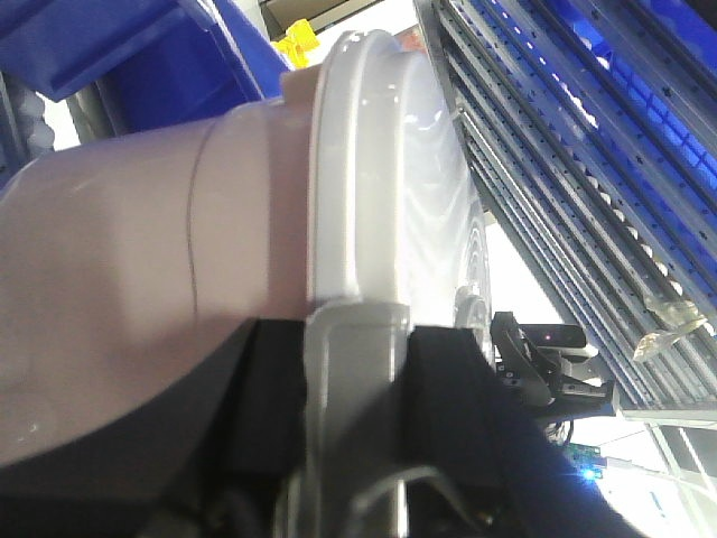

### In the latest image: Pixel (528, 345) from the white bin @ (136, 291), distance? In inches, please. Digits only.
14.4

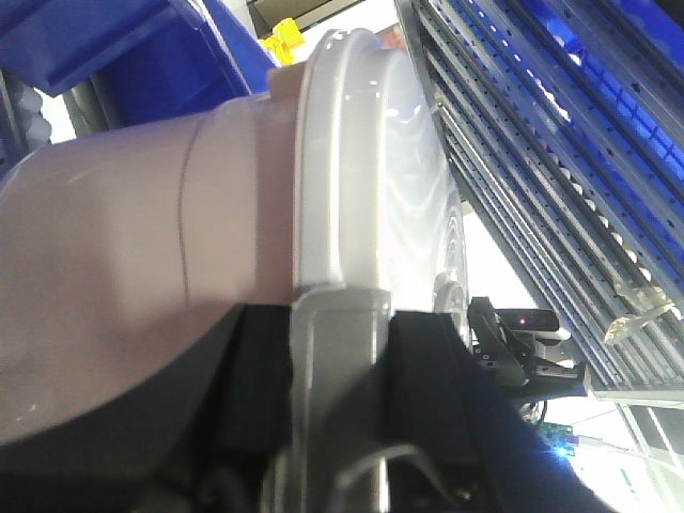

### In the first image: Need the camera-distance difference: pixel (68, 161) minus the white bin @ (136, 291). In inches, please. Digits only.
1.4

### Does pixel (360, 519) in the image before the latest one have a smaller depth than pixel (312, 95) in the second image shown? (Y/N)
Y

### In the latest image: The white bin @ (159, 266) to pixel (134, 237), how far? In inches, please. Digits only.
0.5

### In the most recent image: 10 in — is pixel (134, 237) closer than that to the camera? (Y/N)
Y

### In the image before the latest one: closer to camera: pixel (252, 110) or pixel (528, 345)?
pixel (252, 110)

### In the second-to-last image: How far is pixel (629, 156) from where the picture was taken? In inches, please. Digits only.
29.3

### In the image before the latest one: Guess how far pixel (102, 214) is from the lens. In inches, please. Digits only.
6.0

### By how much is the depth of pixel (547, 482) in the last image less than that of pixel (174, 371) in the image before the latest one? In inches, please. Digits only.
2.8

